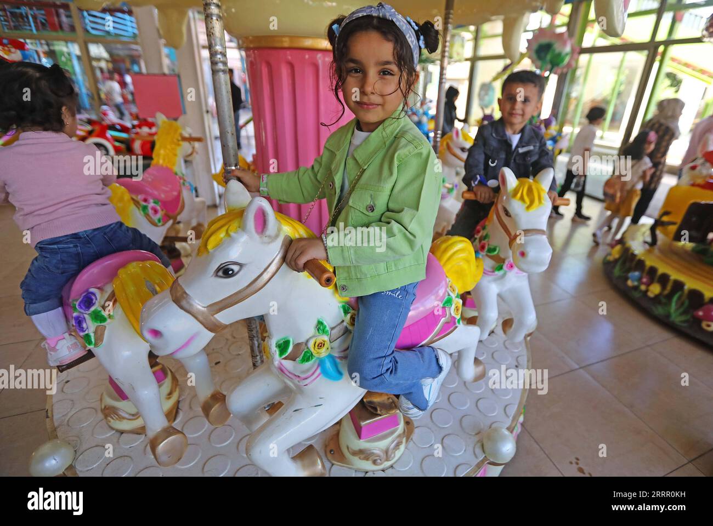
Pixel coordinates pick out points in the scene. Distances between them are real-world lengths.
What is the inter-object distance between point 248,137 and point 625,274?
272 inches

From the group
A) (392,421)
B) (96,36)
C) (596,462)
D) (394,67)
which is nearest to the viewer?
(394,67)

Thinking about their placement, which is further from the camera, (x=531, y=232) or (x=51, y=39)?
(x=51, y=39)

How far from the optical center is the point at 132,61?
527 cm

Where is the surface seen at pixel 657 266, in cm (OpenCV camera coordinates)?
(204, 2, 268)

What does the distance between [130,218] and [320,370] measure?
65.1 inches

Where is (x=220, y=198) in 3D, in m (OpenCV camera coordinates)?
(-1.57, -0.74, 4.54)

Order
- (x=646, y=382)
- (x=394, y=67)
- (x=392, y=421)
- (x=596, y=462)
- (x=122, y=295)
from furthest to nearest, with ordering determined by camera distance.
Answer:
1. (x=646, y=382)
2. (x=596, y=462)
3. (x=392, y=421)
4. (x=122, y=295)
5. (x=394, y=67)

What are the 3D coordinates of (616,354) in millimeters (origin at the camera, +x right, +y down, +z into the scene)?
(1488, 525, 2254)

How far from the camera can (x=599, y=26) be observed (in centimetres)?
117

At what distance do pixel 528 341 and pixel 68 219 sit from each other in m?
2.10

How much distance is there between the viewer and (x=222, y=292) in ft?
2.78

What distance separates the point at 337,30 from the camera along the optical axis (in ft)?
3.12

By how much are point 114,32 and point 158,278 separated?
5.44 meters

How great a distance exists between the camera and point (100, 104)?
17.6ft

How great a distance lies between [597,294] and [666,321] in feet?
1.55

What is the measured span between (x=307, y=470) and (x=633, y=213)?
3924 millimetres

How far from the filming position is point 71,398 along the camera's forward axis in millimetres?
1569

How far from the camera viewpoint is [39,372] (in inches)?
76.9

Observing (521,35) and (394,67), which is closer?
(394,67)

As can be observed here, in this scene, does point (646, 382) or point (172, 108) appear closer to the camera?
point (646, 382)

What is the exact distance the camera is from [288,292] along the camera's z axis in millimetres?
920

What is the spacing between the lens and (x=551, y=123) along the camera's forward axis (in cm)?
388
